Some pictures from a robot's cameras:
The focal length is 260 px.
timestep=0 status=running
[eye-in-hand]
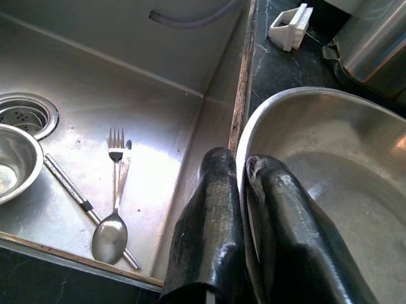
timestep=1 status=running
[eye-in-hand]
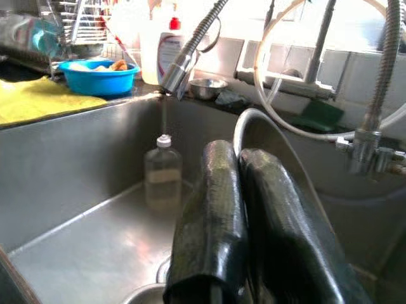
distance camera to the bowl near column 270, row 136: 16.9 cm
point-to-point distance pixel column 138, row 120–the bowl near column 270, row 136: 44.8 cm
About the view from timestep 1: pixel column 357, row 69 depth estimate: 40.6 cm
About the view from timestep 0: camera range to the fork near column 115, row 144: 39.9 cm
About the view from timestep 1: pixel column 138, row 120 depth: 56.9 cm
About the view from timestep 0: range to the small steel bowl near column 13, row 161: 33.3 cm
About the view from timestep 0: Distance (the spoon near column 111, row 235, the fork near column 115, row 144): 14.4 cm
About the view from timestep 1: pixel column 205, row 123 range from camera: 57.1 cm
